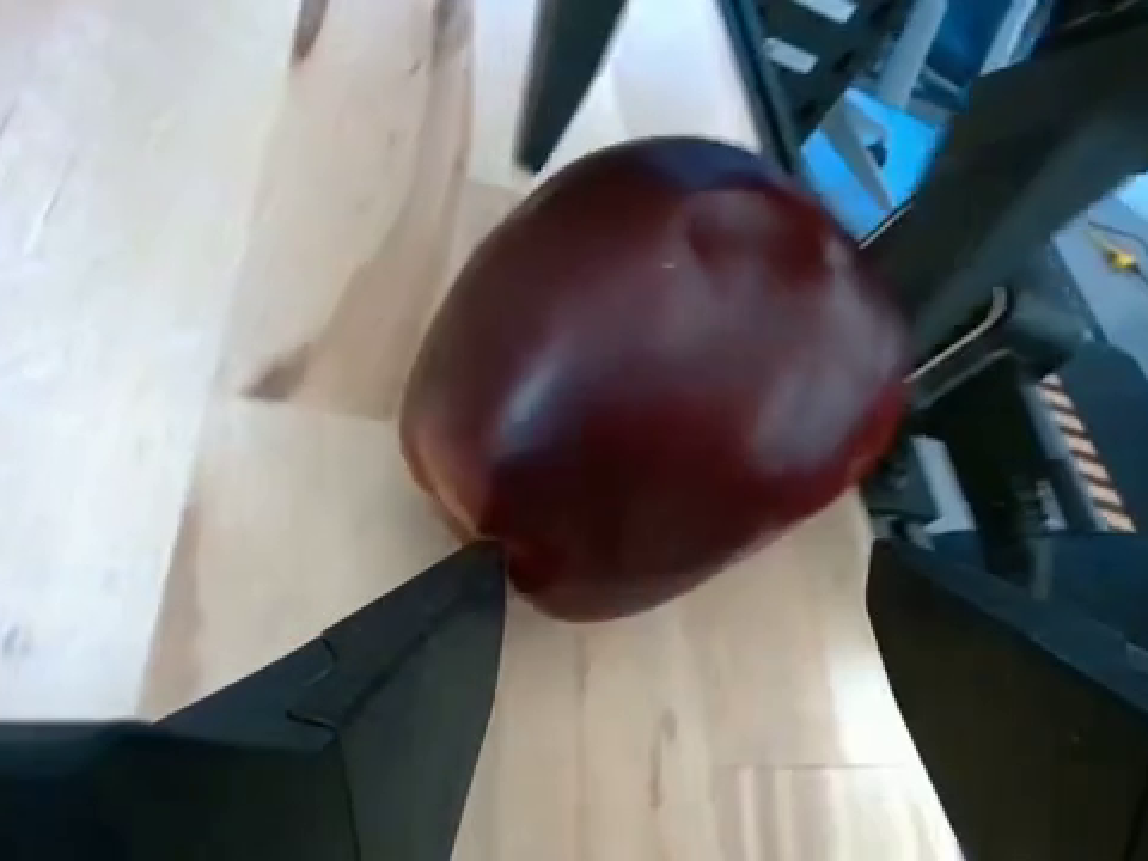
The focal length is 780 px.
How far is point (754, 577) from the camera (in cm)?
15.5
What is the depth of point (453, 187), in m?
0.176
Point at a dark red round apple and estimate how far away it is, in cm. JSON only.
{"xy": [656, 391], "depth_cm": 10.1}
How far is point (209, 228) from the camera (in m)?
0.143
